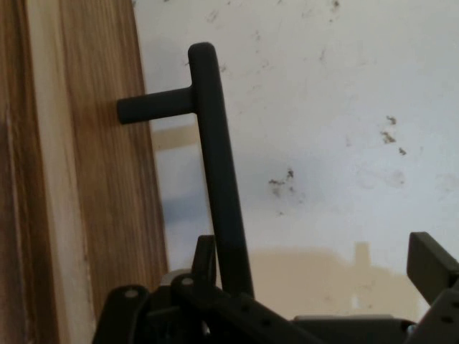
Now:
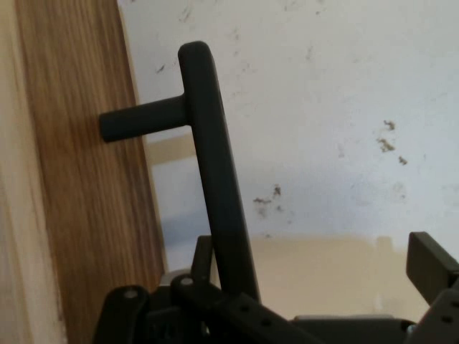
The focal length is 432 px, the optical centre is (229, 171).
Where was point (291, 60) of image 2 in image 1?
[306, 60]
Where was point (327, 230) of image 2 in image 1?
[333, 210]
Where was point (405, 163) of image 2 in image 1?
[404, 153]
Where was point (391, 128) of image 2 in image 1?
[393, 123]
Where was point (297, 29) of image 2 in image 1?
[312, 33]
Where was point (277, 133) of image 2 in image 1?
[292, 123]
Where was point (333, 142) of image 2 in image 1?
[341, 133]
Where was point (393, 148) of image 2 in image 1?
[394, 140]
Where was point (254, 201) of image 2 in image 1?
[269, 182]
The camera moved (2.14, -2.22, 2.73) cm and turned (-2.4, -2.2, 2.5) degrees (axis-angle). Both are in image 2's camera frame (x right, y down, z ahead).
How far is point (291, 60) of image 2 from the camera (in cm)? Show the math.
In image 1: (306, 60)
Lens distortion: small
Corrected for the turn = (306, 60) rotated by (2.4, 2.2, -2.5) degrees = (319, 36)
Disparity in x = 319 − 291 = 28 px
Pixels from centre = 319 − 229 = 90 px
Depth = (focal length × move right − pixels from centre × move ahead) / disparity = (432 × 2.14 − 90 × 2.73) / 28 = (924.48 − 245.7) / 28 = 678.78 / 28 = 24.2 cm
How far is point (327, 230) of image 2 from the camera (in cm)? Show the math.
In image 1: (333, 210)
Lens distortion: small
Corrected for the turn = (333, 210) rotated by (2.4, 2.2, -2.5) degrees = (352, 187)
Disparity in y = 187 − 230 = -43 px
Pixels from centre = 187 − 171 = 16 px
Depth = (focal length × move down − pixels from centre × move ahead) / disparity = (432 × (-2.22) − 16 × 2.73) / (-43) = (-959.04 − 43.68) / (-43) = -1002.72 / (-43) = 23.3 cm
